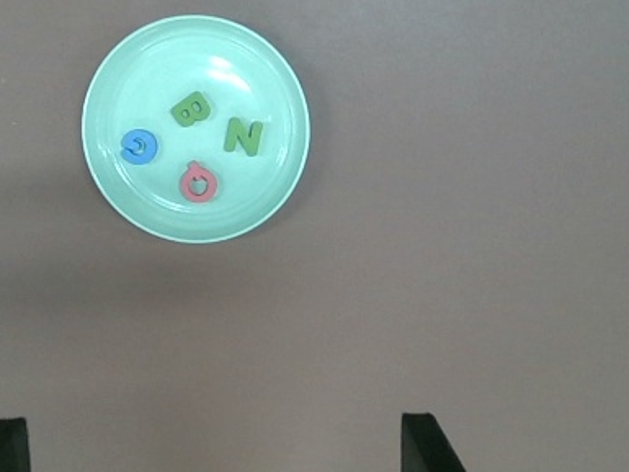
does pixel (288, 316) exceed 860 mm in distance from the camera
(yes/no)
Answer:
No
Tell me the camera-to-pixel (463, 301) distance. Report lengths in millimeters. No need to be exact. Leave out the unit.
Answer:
622
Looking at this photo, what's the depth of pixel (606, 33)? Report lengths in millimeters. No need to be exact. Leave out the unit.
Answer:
570
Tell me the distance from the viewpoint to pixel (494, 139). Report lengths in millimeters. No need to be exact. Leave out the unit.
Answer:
586
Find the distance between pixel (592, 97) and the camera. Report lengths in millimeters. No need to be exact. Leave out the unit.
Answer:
583
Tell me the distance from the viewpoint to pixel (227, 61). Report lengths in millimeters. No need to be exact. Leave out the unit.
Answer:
546
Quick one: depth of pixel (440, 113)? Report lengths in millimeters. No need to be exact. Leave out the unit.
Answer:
576
